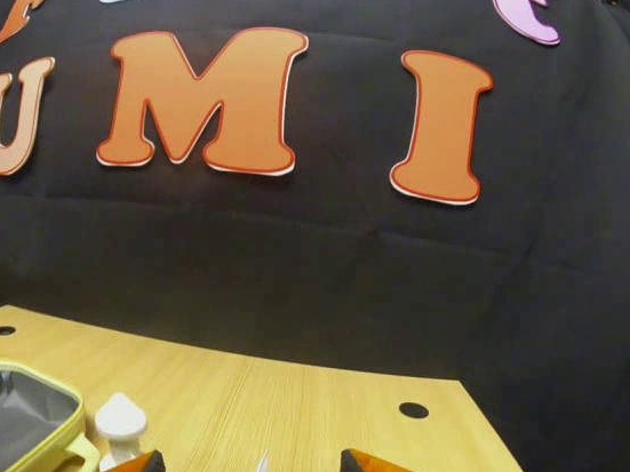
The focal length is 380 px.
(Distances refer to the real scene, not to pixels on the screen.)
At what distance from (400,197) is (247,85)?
0.321 m

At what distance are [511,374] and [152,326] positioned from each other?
2.459 ft

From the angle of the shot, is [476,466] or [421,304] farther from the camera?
[421,304]

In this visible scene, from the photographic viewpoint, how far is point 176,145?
57.6 centimetres

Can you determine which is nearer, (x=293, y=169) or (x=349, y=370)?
(x=293, y=169)

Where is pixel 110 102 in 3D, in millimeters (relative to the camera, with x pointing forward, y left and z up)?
(565, 358, 301)

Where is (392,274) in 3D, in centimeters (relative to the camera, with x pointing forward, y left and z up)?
(61.3, -13.3, -7.1)

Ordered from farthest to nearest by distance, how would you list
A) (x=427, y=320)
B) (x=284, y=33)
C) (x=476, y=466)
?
(x=427, y=320), (x=284, y=33), (x=476, y=466)

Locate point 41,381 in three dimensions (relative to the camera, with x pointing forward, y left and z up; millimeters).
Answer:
(333, 342, -198)

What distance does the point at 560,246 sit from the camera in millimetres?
586

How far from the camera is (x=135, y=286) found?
634mm

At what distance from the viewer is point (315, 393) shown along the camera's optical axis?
55.6cm

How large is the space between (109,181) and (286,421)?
1.829 ft

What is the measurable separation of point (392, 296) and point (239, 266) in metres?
0.271

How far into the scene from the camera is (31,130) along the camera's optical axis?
0.571 metres

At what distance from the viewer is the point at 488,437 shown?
45.9 centimetres

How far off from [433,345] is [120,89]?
2.593 ft

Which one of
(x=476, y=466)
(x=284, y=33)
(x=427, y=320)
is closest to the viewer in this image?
(x=476, y=466)

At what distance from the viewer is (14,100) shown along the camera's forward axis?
56.5 cm

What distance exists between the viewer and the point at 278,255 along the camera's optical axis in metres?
0.612

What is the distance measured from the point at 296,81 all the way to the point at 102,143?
14.47 inches

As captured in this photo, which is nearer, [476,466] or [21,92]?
[476,466]

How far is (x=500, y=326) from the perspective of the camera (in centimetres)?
62.1
